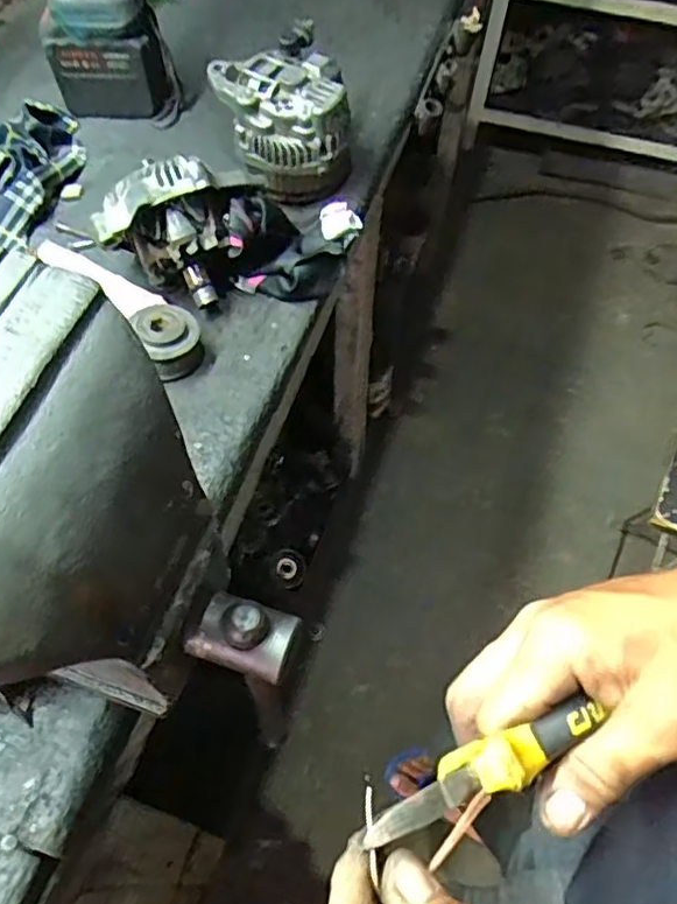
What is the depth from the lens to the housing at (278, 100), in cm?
71.5
